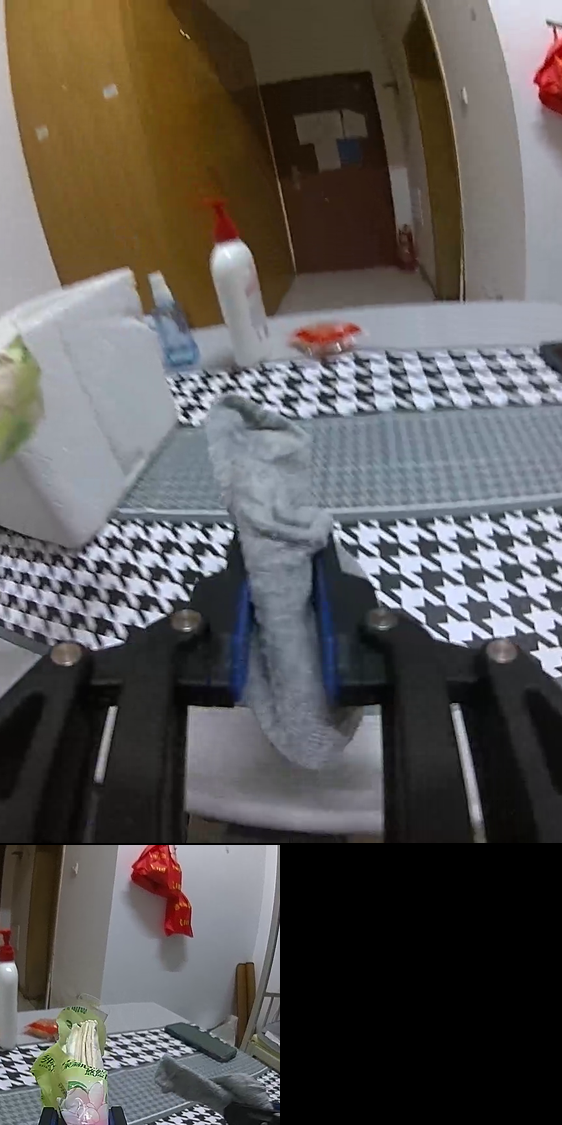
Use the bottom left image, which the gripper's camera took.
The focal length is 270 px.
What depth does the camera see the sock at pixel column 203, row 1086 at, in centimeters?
20.5 cm

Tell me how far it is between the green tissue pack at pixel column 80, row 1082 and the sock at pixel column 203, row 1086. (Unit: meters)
0.130 m

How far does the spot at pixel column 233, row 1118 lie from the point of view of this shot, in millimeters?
187 mm

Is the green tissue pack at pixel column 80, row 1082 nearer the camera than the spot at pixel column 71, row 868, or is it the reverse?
the green tissue pack at pixel column 80, row 1082

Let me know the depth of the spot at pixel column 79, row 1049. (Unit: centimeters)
12.6 cm

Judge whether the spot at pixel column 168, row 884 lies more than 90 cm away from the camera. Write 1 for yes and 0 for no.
1

